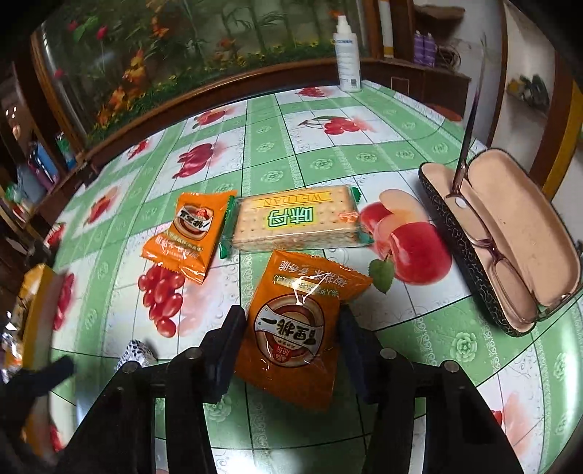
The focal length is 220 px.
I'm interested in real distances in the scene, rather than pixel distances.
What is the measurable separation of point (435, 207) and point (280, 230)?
11.7 centimetres

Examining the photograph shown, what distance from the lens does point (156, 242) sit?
16.2 centimetres

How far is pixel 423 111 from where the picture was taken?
0.760ft

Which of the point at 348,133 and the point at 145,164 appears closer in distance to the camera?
the point at 348,133

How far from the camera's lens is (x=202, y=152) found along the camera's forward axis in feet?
0.948

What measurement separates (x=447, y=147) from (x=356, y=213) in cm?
18.3

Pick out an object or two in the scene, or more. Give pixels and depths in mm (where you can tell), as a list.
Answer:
- open glasses case (510, 237)
- orange snack packet (295, 327): 115 mm
- cracker pack (295, 218): 151 mm
- white spray bottle (347, 58)

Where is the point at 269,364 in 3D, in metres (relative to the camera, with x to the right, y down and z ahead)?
(-0.010, 0.061, 0.109)

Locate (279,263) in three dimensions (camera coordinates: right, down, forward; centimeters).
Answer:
(-0.5, 0.7, 13.8)

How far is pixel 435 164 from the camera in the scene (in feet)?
0.516

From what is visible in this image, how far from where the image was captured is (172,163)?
295 mm

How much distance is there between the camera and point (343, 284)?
0.403ft

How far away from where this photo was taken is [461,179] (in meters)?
0.138

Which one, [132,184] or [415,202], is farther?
[132,184]

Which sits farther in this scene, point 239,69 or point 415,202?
point 239,69

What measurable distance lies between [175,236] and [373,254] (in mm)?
153

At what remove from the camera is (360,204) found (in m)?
0.174

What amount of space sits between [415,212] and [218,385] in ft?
0.585
